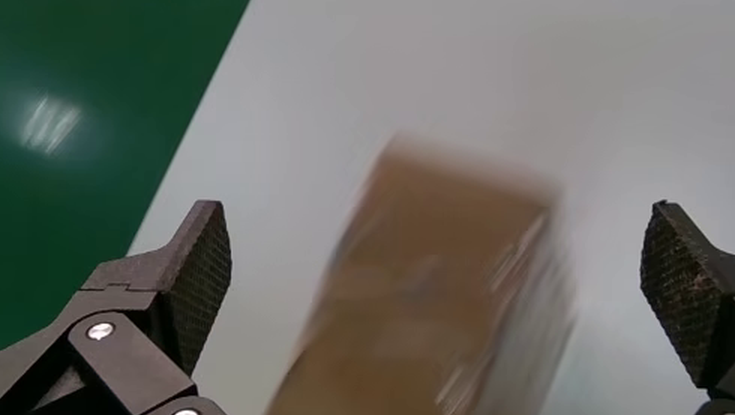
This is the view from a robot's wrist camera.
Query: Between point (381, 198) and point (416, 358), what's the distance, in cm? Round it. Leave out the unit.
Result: 5
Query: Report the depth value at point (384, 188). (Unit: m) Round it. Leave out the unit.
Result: 0.18
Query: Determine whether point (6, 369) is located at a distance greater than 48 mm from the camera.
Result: Yep
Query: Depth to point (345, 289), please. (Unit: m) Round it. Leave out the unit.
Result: 0.18
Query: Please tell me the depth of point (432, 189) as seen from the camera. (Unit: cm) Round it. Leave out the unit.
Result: 18
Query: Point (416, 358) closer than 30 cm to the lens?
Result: Yep
